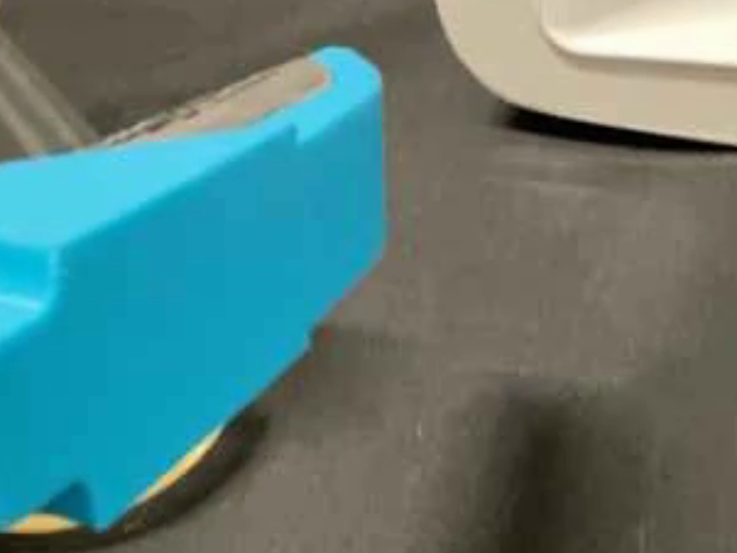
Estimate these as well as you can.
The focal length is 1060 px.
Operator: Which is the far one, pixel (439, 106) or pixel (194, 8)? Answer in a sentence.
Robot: Of pixel (439, 106) and pixel (194, 8), the more distant from the viewpoint is pixel (194, 8).
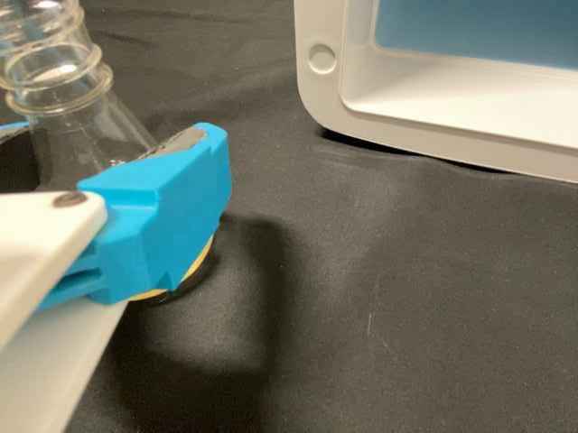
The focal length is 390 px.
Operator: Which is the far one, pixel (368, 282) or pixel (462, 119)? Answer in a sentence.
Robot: Of pixel (368, 282) and pixel (462, 119), the more distant from the viewpoint is pixel (462, 119).
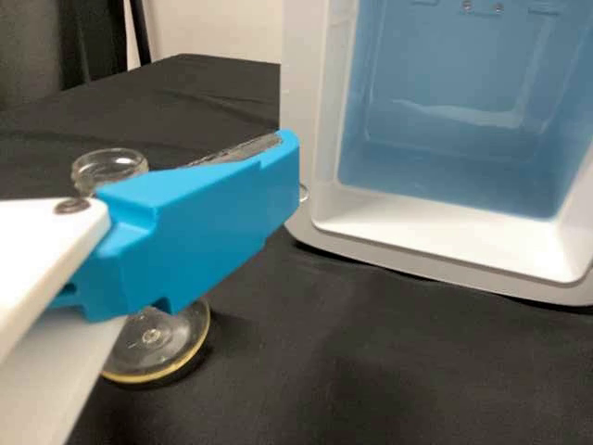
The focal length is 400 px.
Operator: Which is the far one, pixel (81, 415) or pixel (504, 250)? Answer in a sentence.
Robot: Of pixel (81, 415) and pixel (504, 250), the more distant from the viewpoint is pixel (504, 250).
